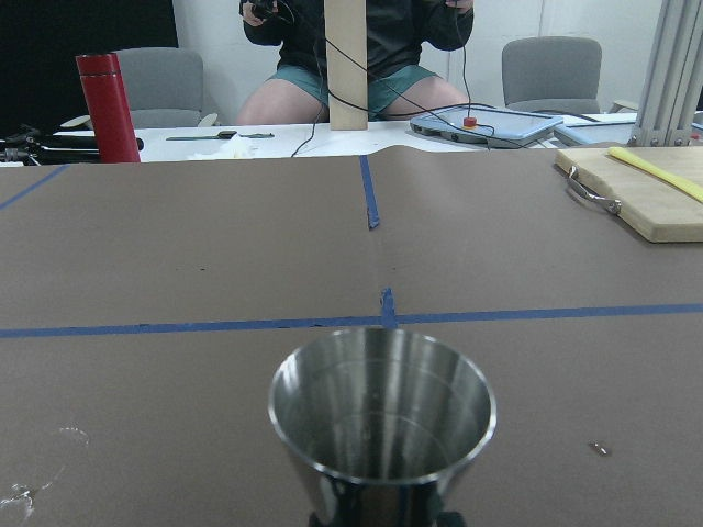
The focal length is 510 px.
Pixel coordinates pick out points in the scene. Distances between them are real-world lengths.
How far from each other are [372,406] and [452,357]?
0.036 meters

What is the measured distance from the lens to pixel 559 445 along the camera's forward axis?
0.246m

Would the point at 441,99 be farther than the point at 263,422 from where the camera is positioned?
Yes

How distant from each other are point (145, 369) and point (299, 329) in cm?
9.7

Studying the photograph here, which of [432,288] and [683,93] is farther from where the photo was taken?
[683,93]

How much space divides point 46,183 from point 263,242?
1.150 feet

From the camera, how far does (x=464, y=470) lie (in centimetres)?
13.8

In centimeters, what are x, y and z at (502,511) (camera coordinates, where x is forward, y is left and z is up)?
(21.6, -6.4, -10.4)

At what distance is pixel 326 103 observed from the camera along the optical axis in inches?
57.33

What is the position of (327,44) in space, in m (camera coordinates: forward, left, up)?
(1.190, 0.057, 0.518)

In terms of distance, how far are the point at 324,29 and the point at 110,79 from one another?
544 millimetres

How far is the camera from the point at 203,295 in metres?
0.381

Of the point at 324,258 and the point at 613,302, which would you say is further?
the point at 324,258

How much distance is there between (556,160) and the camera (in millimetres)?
628

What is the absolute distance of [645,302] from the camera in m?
0.355

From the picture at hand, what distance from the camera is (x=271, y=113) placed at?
1394 millimetres

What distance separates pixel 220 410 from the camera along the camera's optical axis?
274 mm

